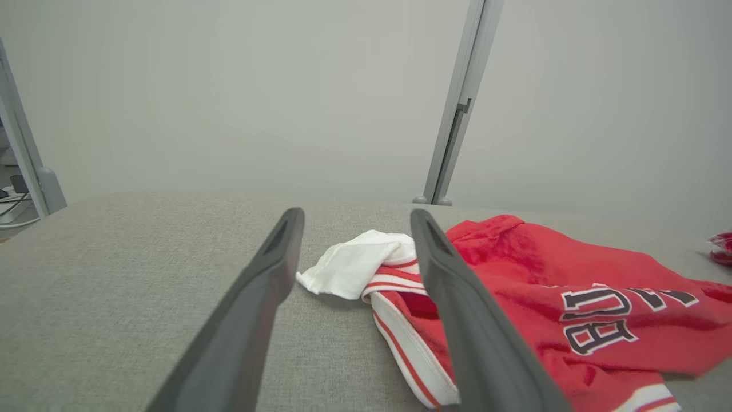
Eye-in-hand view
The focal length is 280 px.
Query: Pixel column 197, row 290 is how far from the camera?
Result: 24.0 cm.
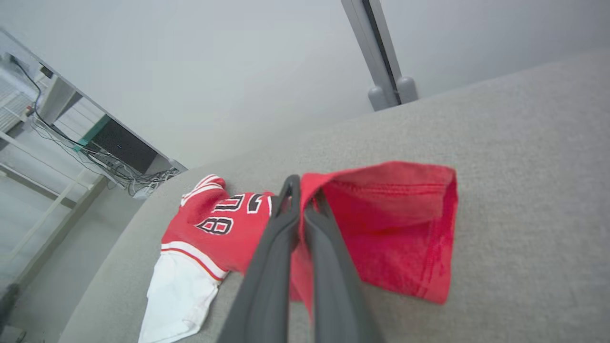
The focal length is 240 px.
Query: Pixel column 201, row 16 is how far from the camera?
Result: 53.5 cm.
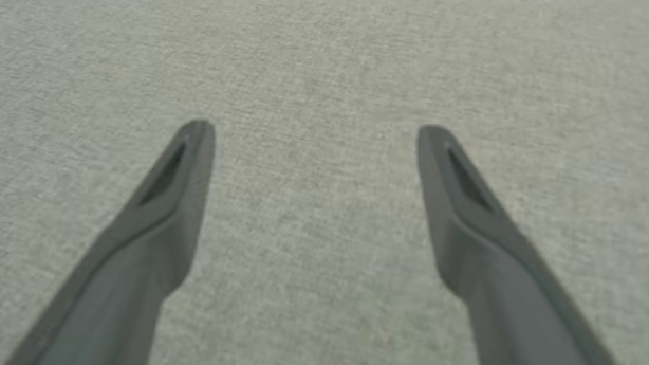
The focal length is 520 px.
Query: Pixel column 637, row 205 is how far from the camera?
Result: 14.7 cm.
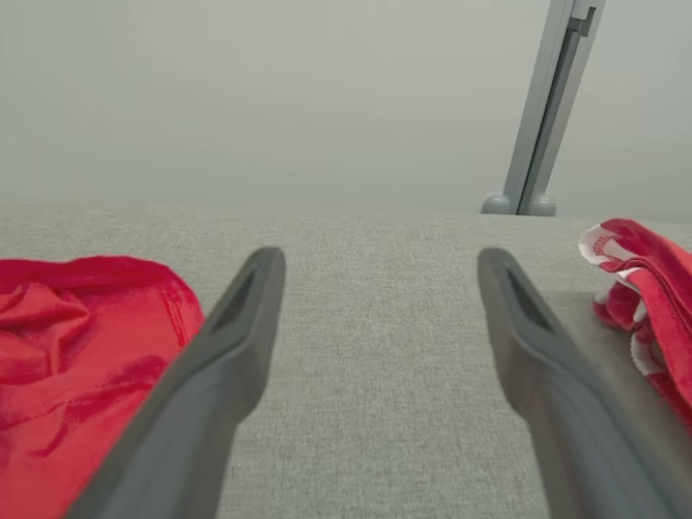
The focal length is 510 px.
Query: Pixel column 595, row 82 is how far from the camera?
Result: 61.6 cm.
